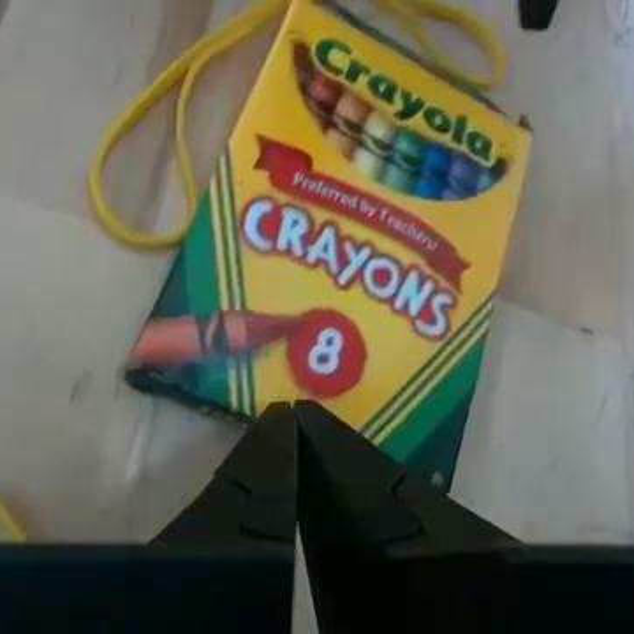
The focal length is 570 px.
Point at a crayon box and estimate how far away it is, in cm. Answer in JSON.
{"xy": [326, 302], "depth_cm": 11.3}
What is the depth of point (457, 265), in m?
0.12
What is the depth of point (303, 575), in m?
0.11
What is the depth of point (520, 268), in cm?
14.5
